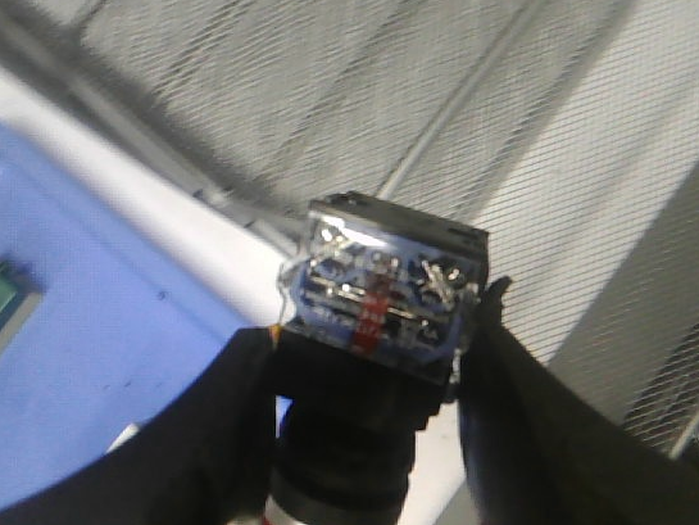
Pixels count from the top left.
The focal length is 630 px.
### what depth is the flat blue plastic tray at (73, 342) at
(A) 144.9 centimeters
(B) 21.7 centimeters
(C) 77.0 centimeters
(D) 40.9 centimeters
D

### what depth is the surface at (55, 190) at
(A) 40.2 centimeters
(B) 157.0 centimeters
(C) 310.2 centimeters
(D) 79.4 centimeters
A

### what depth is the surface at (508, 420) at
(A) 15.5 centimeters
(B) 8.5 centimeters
B

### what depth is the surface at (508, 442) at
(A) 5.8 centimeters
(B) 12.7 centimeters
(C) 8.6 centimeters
C

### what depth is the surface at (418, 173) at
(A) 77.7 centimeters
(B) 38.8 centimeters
B

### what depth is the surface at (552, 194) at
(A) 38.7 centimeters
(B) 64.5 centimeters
A

